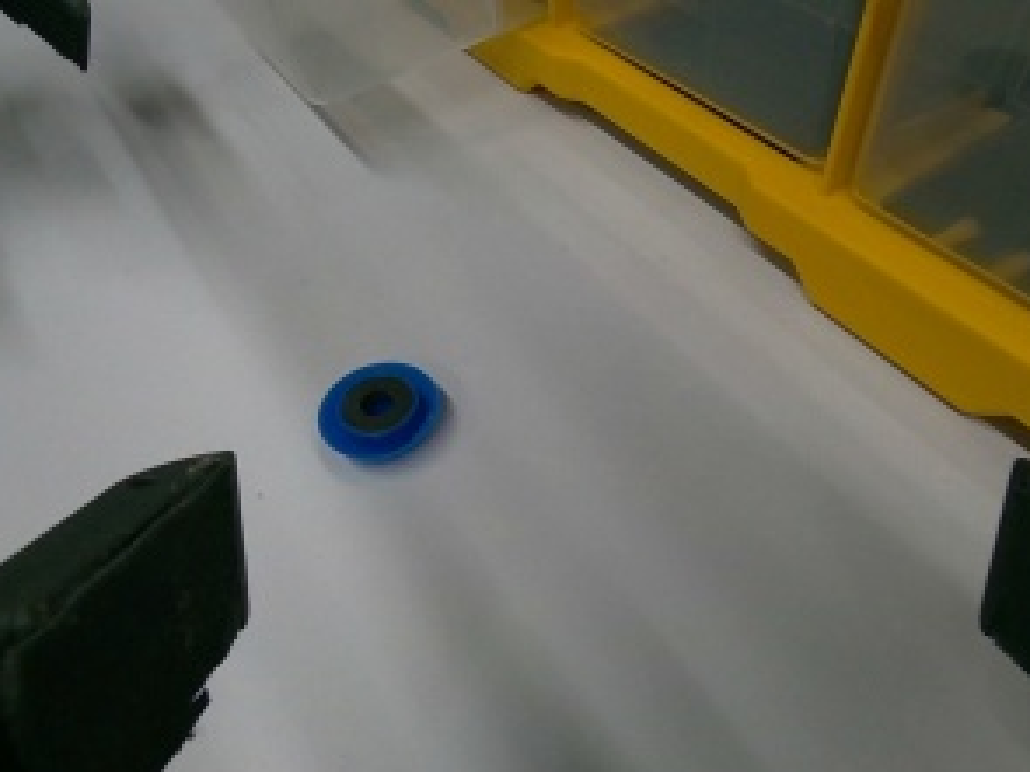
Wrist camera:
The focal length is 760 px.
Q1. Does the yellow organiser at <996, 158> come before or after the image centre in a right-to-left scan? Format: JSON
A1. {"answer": "before"}

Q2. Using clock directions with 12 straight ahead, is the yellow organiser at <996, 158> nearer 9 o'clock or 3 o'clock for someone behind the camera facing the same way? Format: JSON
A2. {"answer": "3 o'clock"}

